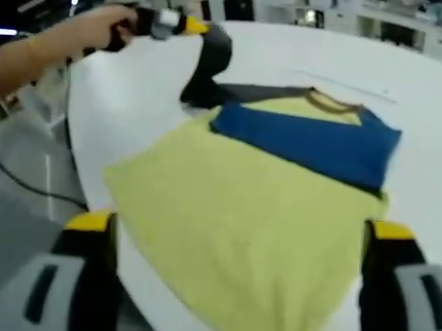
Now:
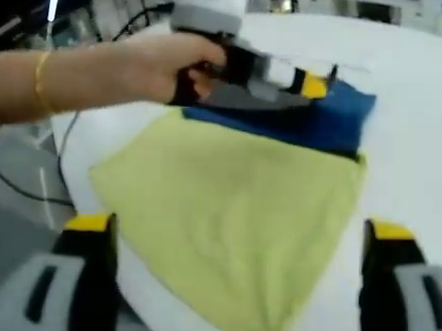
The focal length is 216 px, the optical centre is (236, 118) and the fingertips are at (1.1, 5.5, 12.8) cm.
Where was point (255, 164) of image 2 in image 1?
[280, 189]
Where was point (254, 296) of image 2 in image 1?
[272, 318]
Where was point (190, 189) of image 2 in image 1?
[212, 207]
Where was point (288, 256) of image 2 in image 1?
[308, 286]
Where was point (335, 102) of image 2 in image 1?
[362, 133]
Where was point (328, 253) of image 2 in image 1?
[345, 285]
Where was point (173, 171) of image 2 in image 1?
[195, 185]
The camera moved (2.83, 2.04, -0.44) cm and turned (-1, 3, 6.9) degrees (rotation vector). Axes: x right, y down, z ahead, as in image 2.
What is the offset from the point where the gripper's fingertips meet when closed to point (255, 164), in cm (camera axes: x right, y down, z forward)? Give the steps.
Match in image 1: (280, 189)
Lens distortion: too large to triangulate
Depth by eye ≈ 26.6 cm
Right of the camera ≈ 2.4 cm
Down from the camera ≈ 5.9 cm
Offset = (right, down, depth) - fingertips = (2.4, 5.9, 26.6) - (1.1, 5.5, 12.8) = (1.3, 0.4, 13.8) cm
Would the fingertips close on that exact spot? no
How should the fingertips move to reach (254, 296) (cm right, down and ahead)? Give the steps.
Match in image 1: (272, 318)
Lens distortion: too large to triangulate
Depth by eye ≈ 13.7 cm
Right of the camera ≈ 1.6 cm
Down from the camera ≈ 15.2 cm
Offset = (right, down, depth) - fingertips = (1.6, 15.2, 13.7) - (1.1, 5.5, 12.8) = (0.5, 9.7, 0.9) cm
Would the fingertips close on that exact spot? no
